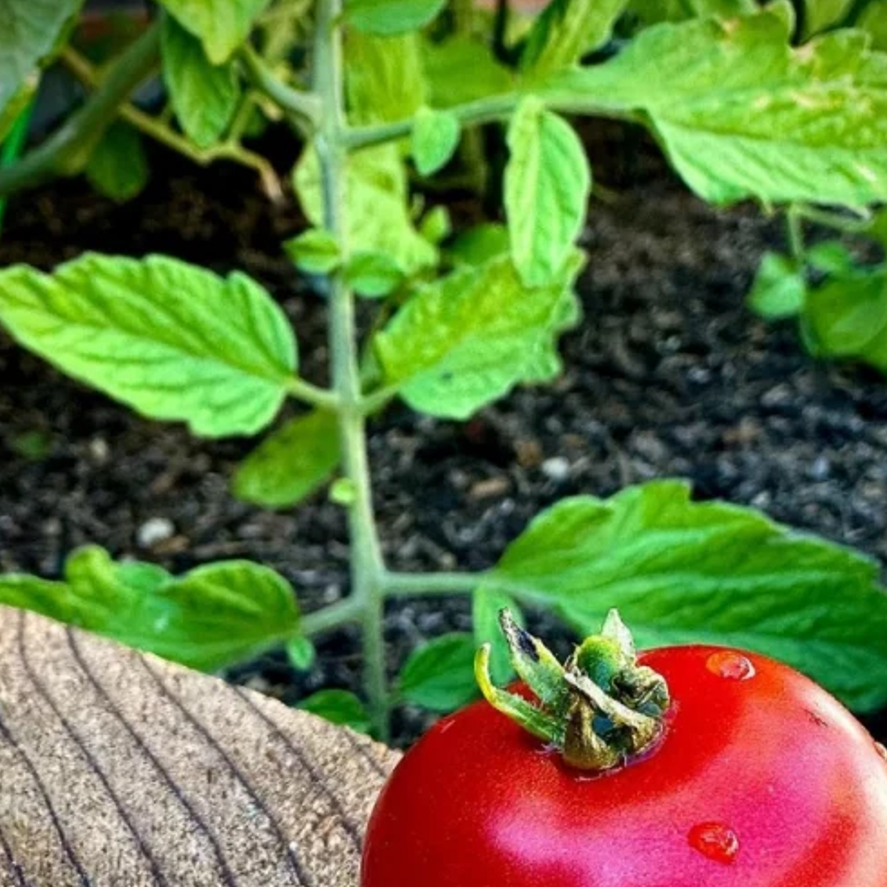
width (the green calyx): 2 centimetres.
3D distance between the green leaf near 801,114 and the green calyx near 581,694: 15 centimetres.
